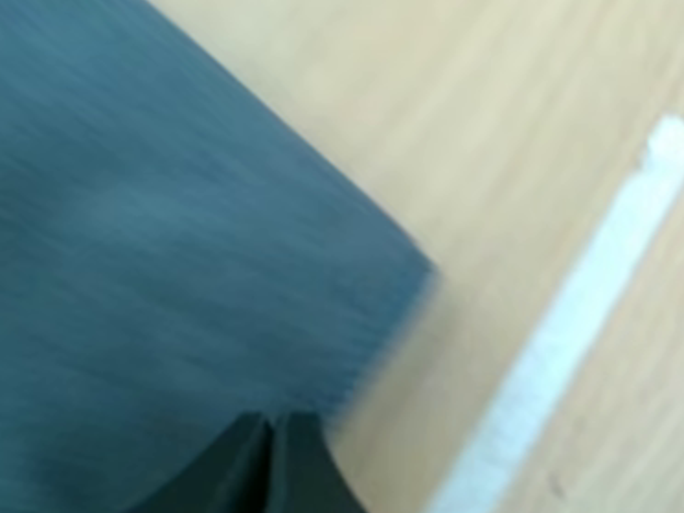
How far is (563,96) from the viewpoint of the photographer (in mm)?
176

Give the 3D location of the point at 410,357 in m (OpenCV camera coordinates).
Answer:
(0.015, 0.022, 0.157)

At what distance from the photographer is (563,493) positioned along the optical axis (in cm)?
15.5

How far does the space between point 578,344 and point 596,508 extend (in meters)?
0.036

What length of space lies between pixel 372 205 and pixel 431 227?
0.66 inches

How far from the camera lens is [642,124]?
0.177 meters

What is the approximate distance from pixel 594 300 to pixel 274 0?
10.5cm

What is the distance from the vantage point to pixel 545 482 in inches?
6.09

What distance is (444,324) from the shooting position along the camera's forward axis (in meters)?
0.160

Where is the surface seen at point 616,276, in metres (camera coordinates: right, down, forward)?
(0.065, 0.005, 0.167)

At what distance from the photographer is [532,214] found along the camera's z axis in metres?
0.168

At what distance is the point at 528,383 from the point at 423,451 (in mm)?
28

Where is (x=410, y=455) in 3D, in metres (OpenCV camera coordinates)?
(0.015, 0.043, 0.153)

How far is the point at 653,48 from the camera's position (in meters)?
0.182

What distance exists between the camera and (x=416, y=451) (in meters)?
0.153

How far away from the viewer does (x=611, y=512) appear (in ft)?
0.508
